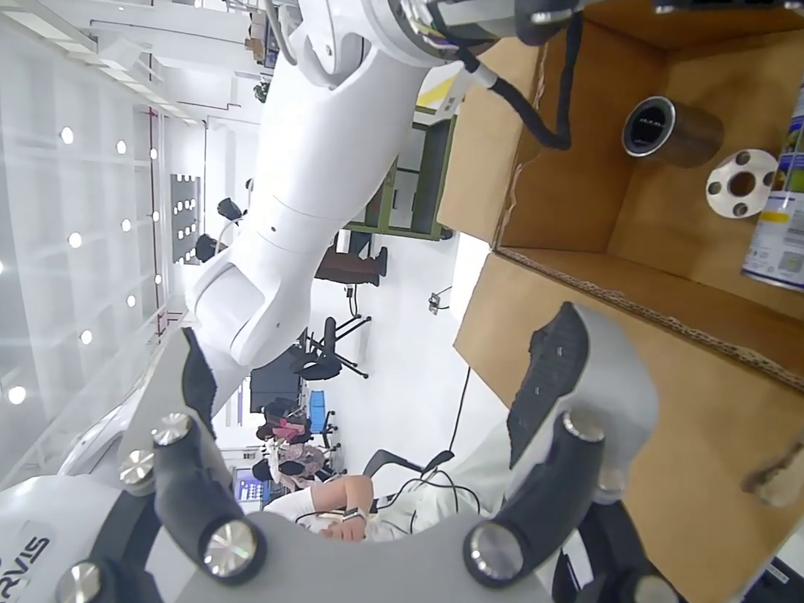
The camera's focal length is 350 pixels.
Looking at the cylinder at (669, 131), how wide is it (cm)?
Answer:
4.9 cm.
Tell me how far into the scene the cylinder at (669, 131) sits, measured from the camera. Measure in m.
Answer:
0.276 m.
